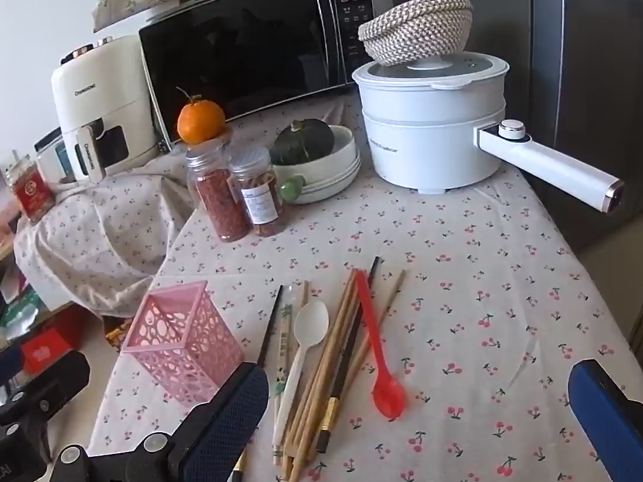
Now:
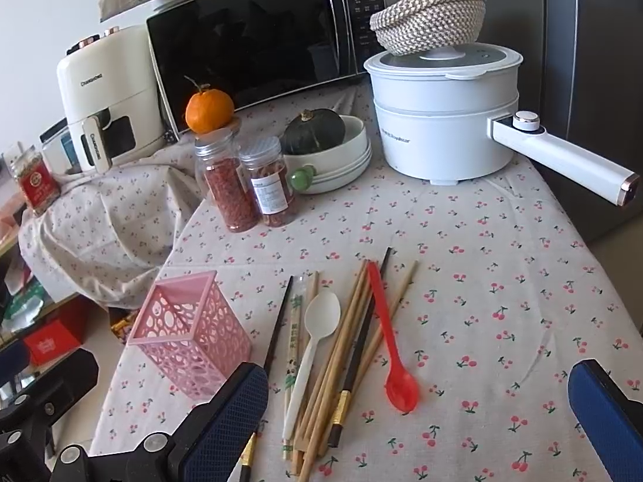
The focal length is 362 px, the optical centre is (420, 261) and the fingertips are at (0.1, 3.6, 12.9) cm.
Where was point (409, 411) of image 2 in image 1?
[395, 418]
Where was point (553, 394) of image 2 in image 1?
[538, 400]
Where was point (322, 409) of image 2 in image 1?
[310, 416]
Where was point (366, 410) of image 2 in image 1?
[353, 416]
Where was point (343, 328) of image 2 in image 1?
[331, 336]
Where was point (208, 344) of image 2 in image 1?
[200, 352]
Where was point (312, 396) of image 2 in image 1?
[301, 403]
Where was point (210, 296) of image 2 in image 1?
[201, 305]
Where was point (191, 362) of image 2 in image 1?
[184, 370]
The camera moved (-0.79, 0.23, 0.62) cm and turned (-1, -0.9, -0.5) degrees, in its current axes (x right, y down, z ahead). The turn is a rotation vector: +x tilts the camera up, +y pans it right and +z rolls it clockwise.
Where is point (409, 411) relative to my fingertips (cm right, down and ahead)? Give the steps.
Match in image 1: (395, 418)
Lens distortion: small
Corrected for the turn = (395, 418) rotated by (1, 0.9, 0.5) degrees = (400, 410)
Disparity in x = 400 - 409 = -9 px, too small to triangulate
Depth by eye ≈ 27.7 cm
Right of the camera ≈ -0.9 cm
Down from the camera ≈ 12.3 cm
From the fingertips = (right, down, depth) - fingertips = (-0.9, 12.3, 27.7) - (0.1, 3.6, 12.9) = (-1.0, 8.7, 14.8) cm
If I closed now, would that point be between the fingertips? no
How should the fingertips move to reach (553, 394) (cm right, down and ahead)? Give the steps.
Match in image 1: (538, 400)
Lens distortion: too large to triangulate
Depth by eye ≈ 27.7 cm
Right of the camera ≈ 11.3 cm
Down from the camera ≈ 11.3 cm
From the fingertips = (right, down, depth) - fingertips = (11.3, 11.3, 27.7) - (0.1, 3.6, 12.9) = (11.2, 7.7, 14.8) cm
If I closed now, would that point be between the fingertips? no
